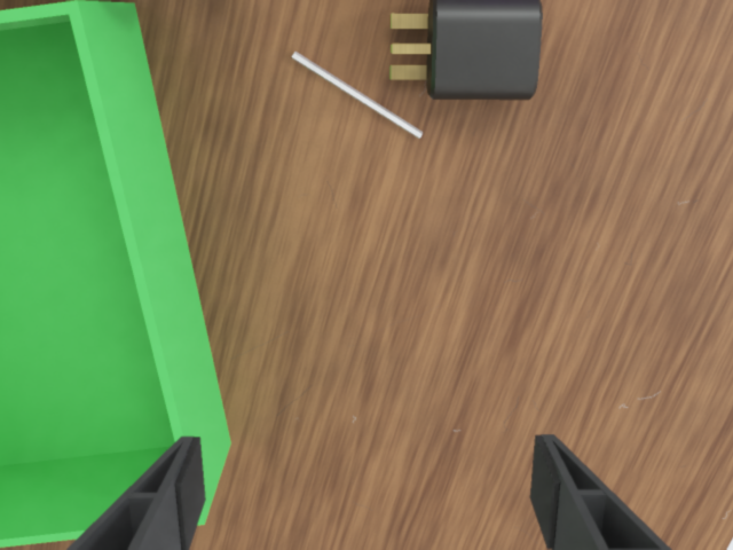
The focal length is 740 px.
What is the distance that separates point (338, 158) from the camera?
35.9cm

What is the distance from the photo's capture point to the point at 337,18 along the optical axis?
0.338m

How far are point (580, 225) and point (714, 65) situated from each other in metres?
0.095

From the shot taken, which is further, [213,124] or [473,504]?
[473,504]

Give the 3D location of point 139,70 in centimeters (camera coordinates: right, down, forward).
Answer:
(-10.0, -9.0, 33.1)

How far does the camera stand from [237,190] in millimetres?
364

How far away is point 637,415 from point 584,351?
5.1cm

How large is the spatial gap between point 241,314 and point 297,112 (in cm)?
10.8

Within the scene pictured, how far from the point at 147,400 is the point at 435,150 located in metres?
0.201

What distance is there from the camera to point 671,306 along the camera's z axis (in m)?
0.383

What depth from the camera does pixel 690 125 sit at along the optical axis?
353 mm

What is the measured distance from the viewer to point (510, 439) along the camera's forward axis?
1.345 ft

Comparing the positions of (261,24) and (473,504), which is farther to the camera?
(473,504)

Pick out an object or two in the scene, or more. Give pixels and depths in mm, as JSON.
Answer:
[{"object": "charger", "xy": [474, 48], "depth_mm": 310}, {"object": "bin", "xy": [37, 280], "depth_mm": 377}]

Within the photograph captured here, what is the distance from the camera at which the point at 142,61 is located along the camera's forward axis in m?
0.338

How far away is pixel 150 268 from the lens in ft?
1.032

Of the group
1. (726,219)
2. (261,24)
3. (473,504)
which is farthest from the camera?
(473,504)

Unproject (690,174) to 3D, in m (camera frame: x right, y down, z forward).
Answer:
(0.158, -0.049, 0.360)
